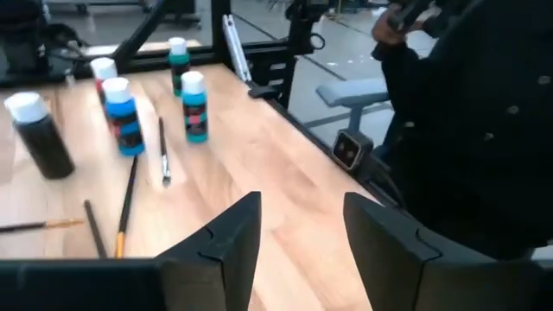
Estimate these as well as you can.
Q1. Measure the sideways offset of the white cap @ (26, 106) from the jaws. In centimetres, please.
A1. 26.6 centimetres left or so.

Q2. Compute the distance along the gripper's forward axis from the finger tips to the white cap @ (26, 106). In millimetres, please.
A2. Still 183 millimetres.

